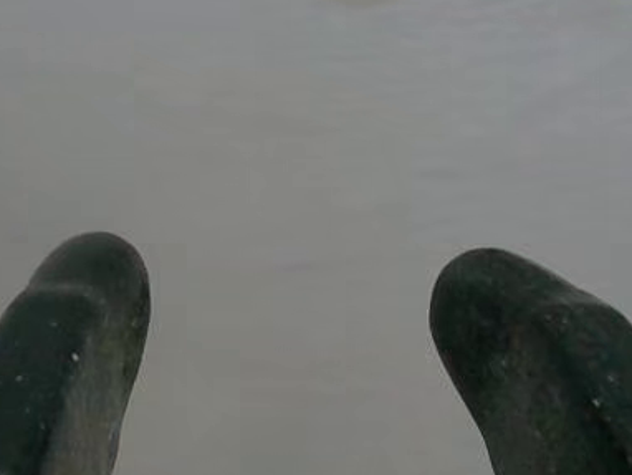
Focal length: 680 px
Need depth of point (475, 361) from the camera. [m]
approx. 0.096 m
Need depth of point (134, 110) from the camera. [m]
approx. 0.381 m
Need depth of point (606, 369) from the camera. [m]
approx. 0.070 m
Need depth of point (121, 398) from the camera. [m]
approx. 0.089 m
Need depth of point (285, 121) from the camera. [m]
approx. 0.373 m
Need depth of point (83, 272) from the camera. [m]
approx. 0.084 m
